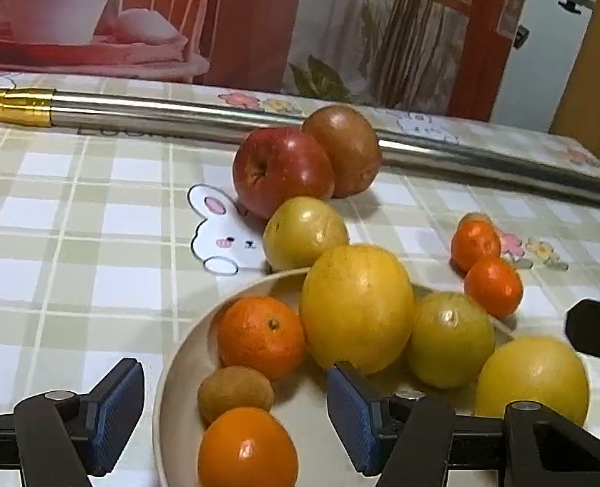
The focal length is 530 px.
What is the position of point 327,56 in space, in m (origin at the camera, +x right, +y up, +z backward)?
(0.045, 0.275, -0.757)

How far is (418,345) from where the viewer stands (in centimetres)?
24.4

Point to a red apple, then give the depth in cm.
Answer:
(282, 171), 31.3 cm

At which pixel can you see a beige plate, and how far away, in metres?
[170, 405], 0.189 metres

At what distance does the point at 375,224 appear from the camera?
14.88 inches

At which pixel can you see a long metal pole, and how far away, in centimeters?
[170, 113], 40.2 centimeters

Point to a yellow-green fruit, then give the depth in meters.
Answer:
(304,233), 0.282 meters

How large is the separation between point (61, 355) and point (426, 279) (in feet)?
0.735

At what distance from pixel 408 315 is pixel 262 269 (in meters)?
0.099

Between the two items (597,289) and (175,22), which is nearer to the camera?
(597,289)

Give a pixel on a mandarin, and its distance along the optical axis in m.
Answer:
[262,336], 0.217 m

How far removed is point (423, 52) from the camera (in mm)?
786

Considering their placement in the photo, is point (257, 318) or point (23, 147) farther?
point (23, 147)

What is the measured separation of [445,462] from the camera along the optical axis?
80 millimetres

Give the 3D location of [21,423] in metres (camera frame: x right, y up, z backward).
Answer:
(-0.050, -0.033, -0.085)

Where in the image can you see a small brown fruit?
[234,392]

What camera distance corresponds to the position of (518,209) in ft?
1.501

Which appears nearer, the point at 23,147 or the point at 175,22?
the point at 23,147

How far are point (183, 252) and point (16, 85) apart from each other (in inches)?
11.47

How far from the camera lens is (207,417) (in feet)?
0.646

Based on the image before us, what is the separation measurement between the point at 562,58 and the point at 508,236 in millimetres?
931

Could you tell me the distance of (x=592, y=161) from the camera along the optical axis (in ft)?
2.146

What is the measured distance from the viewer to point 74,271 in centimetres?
26.6
